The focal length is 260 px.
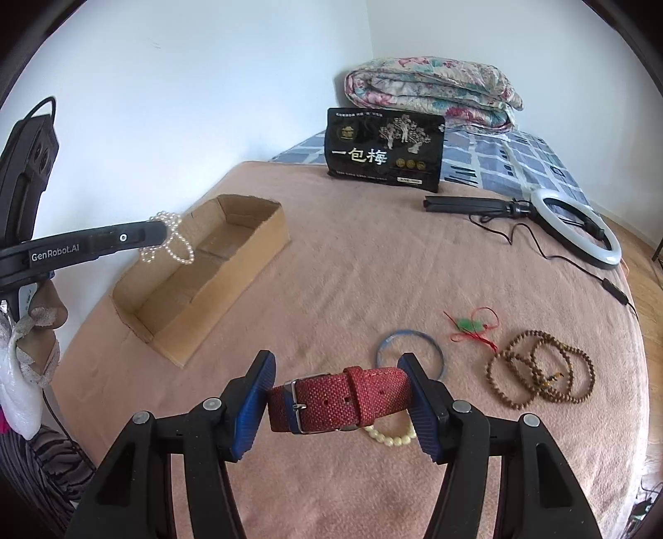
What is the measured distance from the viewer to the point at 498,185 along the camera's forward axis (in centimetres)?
47.8

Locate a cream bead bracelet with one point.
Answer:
(391, 435)

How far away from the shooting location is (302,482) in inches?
6.75

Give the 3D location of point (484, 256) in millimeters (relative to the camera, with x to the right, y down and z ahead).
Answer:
(216, -44, 317)

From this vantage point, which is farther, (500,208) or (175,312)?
(500,208)

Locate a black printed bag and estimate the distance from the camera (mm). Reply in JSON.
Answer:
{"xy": [384, 149], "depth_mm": 434}

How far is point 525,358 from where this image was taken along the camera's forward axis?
20.9 centimetres

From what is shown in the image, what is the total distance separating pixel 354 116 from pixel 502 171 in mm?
441

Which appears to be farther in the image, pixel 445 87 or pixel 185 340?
pixel 445 87

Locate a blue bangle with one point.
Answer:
(443,358)

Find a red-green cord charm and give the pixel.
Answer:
[472,326]

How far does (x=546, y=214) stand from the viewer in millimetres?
332

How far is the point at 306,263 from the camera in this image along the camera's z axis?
1.144 ft

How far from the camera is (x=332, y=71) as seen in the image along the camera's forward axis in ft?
2.646

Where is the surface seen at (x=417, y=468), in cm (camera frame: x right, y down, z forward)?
(7.1, 15.2, 16.7)

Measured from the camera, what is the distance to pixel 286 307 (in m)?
0.300

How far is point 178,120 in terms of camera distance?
1.366 feet

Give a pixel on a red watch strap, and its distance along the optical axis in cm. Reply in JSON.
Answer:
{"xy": [339, 398], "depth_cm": 7.8}

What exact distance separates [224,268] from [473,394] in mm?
293

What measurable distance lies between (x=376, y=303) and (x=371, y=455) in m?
0.165

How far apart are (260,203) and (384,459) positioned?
0.370m

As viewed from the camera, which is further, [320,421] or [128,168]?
[128,168]

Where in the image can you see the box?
(199, 282)
